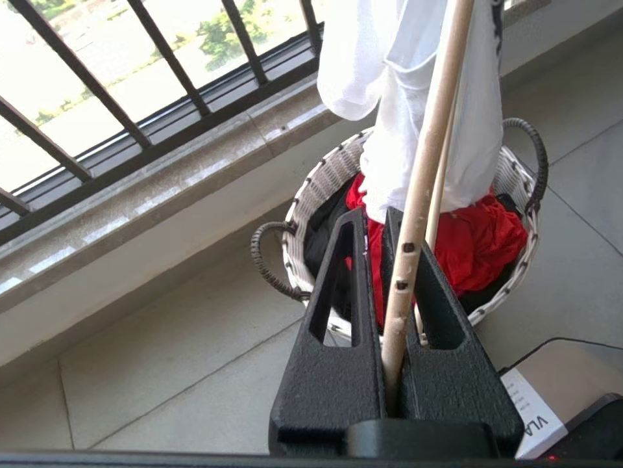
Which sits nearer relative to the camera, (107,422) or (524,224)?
(524,224)

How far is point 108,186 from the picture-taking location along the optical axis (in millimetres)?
876

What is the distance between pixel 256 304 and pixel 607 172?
34.71 inches

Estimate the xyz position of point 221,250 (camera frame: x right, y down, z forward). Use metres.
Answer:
(-0.217, 0.041, 1.046)

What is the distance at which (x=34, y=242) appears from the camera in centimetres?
86.0

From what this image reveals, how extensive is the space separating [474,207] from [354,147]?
0.781ft

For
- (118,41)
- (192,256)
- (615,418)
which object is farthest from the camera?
(192,256)

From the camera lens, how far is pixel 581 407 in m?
0.527

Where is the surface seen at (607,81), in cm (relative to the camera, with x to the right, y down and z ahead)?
(77.5, -40.0, 105.6)

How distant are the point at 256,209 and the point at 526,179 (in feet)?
1.948

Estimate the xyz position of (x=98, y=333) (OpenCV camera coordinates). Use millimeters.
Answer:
(-522, 244, 1063)

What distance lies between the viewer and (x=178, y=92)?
2.744ft

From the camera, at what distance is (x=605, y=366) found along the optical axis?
54.6cm

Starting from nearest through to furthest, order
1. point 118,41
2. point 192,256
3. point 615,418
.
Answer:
point 615,418 < point 118,41 < point 192,256

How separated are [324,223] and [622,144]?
793 millimetres

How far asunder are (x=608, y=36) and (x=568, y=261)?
716 millimetres

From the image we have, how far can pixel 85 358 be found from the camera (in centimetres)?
103.8

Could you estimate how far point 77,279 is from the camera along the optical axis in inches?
35.21

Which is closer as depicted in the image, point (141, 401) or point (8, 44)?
point (8, 44)

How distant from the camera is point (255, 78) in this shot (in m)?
0.850

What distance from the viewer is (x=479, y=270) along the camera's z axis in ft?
1.811

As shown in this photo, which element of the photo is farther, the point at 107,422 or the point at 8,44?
the point at 107,422

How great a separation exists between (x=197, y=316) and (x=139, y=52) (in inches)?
22.81
